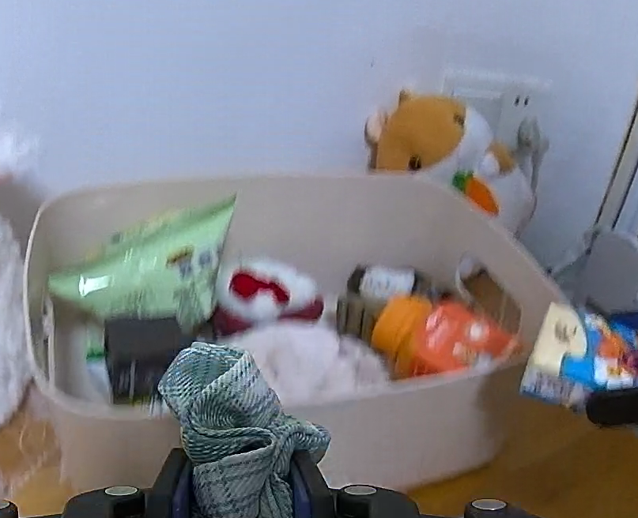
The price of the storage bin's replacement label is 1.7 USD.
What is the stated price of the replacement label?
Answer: The stated price of the replacement label is 1.7 USD.
Report the depth value at the crumpled green checked cloth at (x=235, y=431). Roughly is fine. Don't use digits.
Answer: one hundred twenty-five millimetres
From the viewpoint of this shot, is the spot at (x=159, y=448) under 400 millimetres away?
Answer: yes
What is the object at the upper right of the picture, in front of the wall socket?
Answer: A plush animal toy
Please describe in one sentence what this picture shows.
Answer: The picture shows a pale storage bin holding various packets and soft items against a light wall, with a plush toy behind it and a crumpled green checked cloth held by a gripper in the foreground.
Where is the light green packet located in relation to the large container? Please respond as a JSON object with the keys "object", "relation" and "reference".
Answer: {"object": "light green packet", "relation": "in", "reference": "large container"}
